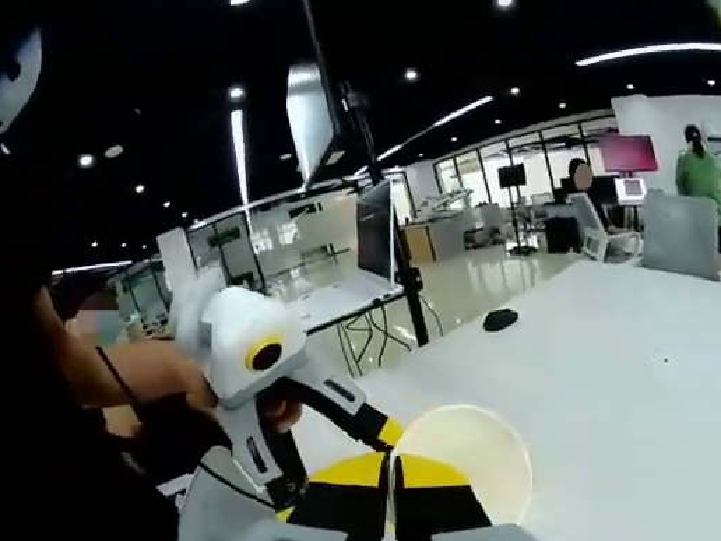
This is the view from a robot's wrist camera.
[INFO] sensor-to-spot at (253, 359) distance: 6in
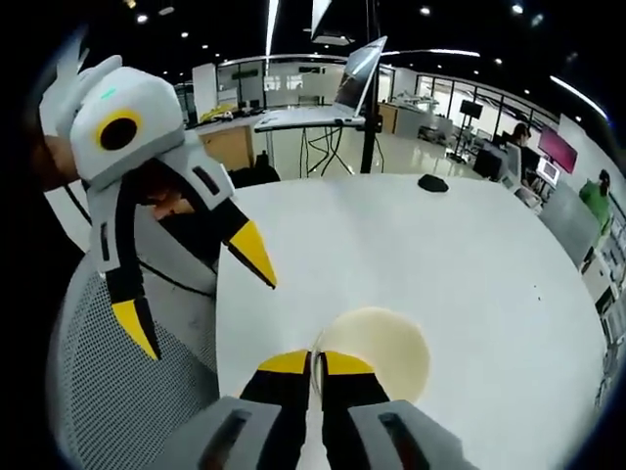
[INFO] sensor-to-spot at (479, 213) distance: 17in
